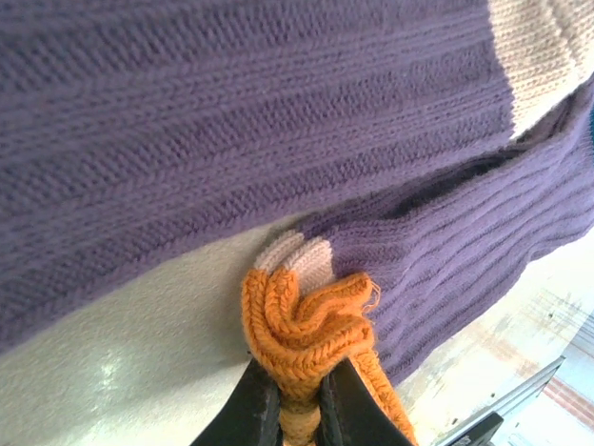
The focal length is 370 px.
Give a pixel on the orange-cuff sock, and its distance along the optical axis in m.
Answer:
(458, 272), 0.135 m

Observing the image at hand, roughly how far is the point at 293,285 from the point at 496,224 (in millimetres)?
89

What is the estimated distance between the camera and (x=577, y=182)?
0.507 feet

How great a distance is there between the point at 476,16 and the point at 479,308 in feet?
0.414

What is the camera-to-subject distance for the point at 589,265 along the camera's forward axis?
12.12 inches

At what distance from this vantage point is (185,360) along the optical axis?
0.084 meters

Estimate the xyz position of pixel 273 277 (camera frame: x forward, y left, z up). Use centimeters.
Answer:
(7.9, 0.5, -1.2)

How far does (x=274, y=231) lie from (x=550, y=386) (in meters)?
0.631

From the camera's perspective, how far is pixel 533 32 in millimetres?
70

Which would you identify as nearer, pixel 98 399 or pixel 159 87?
pixel 159 87

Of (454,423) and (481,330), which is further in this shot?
(454,423)

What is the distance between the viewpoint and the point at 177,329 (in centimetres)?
7.8

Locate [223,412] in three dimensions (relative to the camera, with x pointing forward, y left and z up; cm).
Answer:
(5.8, 1.2, -3.0)

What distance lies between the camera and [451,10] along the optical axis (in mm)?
63

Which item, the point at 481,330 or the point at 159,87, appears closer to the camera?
the point at 159,87

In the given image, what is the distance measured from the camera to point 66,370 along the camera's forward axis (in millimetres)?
67

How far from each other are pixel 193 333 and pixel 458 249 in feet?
0.285

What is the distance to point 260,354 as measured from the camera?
7.1 centimetres

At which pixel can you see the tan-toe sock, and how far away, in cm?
(229, 119), 5.2 cm
